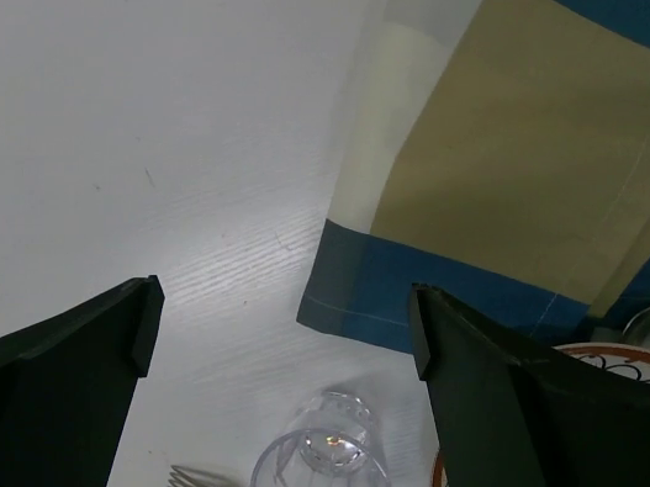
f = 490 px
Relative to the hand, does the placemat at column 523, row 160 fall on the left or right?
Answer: Measured against the claw, the placemat at column 523, row 160 lies right.
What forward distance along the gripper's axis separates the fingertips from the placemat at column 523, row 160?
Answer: The approach-axis offset between the TCP and the placemat at column 523, row 160 is 14.1 centimetres.
